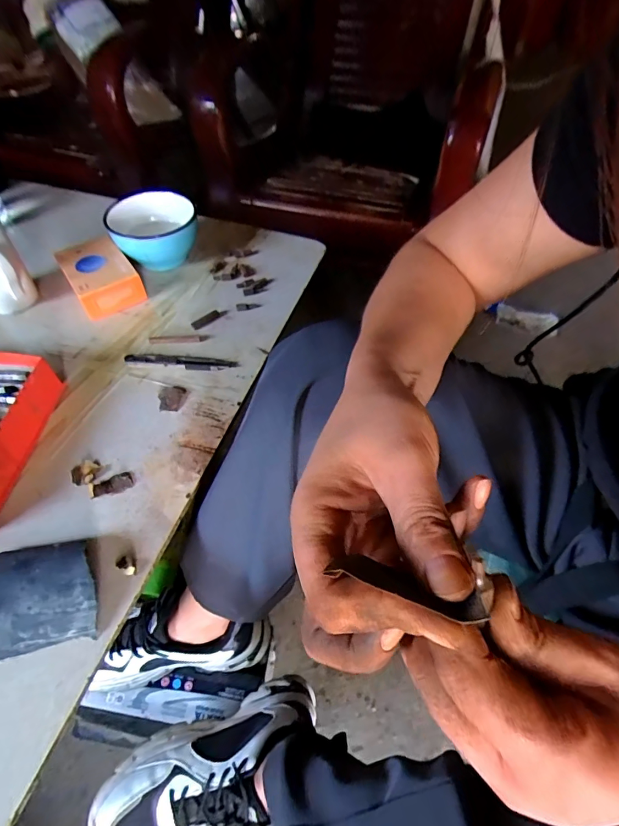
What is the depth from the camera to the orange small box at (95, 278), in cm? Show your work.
Edge pixels: (85, 243), (121, 312)
Actual size across the view ≈ 12.2 cm
Size in pixels = √((121 - 85)² + (312 - 243)²) = 78 px
Focal length ≈ 410 px
Depth = focal length × actual size / size in pixels = 410 × 12.2 / 78 = 64.1 cm
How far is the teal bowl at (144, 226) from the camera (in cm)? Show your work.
Edge pixels: (103, 223), (197, 223)
Actual size across the view ≈ 15.4 cm
Size in pixels = 197 - 103 = 94 px
Depth = focal length × actual size / size in pixels = 410 × 15.4 / 94 = 67.2 cm
